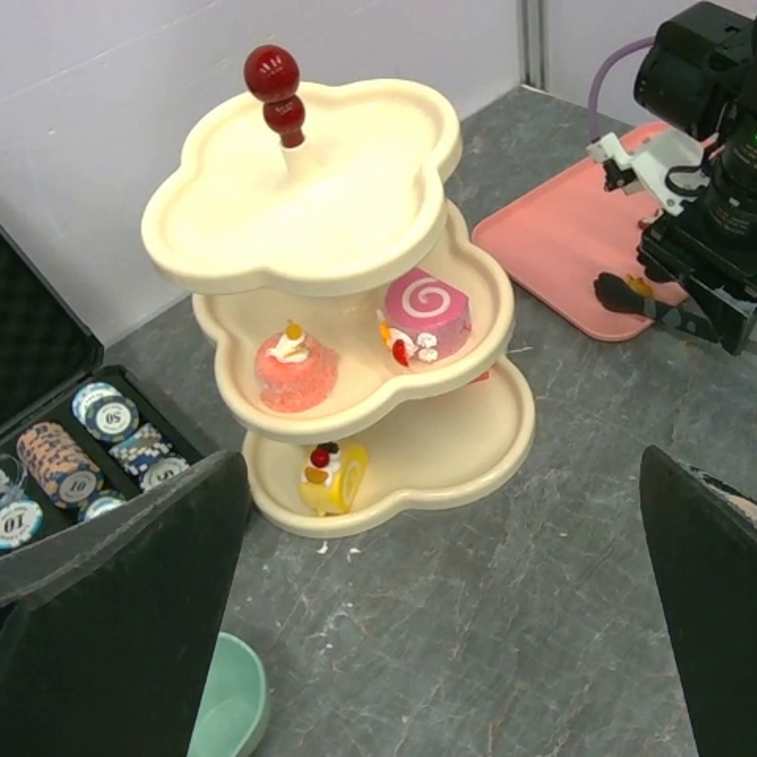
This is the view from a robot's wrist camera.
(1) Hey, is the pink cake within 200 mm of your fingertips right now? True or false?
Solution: false
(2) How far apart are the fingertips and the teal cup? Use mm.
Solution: 389 mm
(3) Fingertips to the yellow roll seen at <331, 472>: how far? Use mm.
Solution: 376 mm
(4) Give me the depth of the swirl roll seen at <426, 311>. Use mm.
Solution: 450 mm
